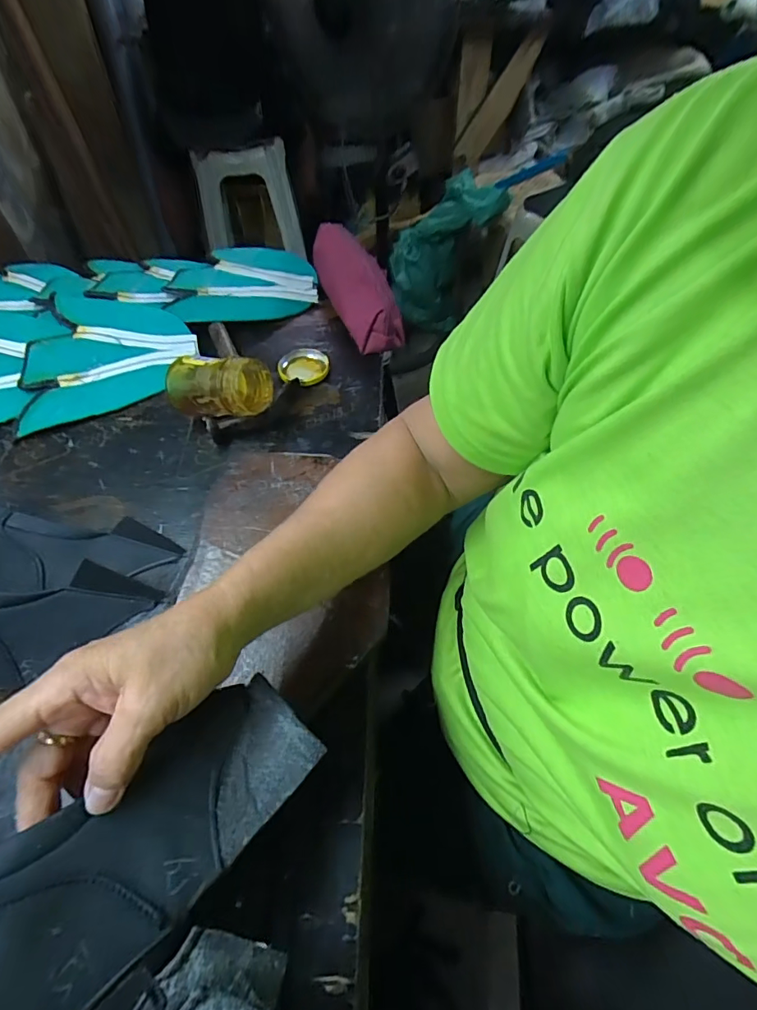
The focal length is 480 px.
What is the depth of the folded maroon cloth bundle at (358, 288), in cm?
61.9
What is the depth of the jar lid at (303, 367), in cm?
57.7
